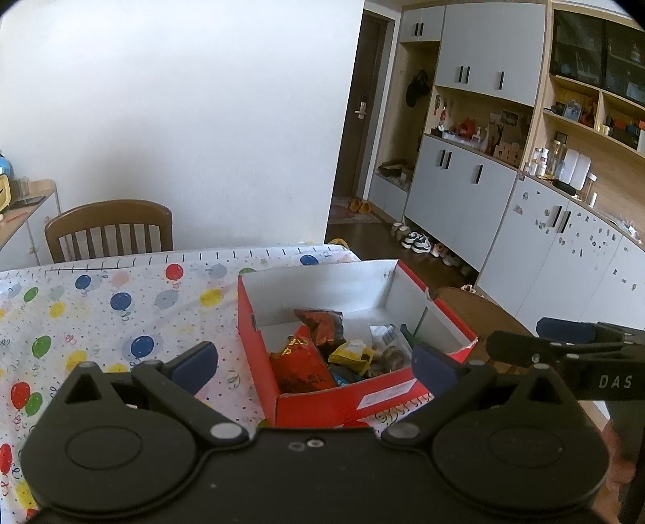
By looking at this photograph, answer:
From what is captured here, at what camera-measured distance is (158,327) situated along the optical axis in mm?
426

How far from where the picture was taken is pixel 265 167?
1199 mm

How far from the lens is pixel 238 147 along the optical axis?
1105 millimetres

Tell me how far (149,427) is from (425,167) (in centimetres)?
257.2

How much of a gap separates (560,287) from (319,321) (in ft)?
5.486

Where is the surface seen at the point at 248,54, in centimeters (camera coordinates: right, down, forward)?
(-25.9, -83.6, 89.6)

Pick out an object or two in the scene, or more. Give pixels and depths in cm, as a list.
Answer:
- red box (346, 397): 28.9 cm
- table (101, 323): 40.3 cm

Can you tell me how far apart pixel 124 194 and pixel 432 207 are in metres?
2.143

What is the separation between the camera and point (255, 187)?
4.048 feet

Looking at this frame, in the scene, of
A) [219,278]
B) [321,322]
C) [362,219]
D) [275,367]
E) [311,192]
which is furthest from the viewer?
[362,219]

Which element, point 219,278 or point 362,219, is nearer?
point 219,278

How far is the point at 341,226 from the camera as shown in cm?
265.8

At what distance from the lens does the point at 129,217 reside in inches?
29.83

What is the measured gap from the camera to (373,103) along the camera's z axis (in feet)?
8.718

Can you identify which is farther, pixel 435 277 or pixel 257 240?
pixel 435 277

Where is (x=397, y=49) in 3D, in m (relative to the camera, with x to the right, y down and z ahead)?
(0.779, -2.184, 2.233)

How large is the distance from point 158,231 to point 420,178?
2.144 metres

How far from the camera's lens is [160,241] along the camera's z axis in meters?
0.818
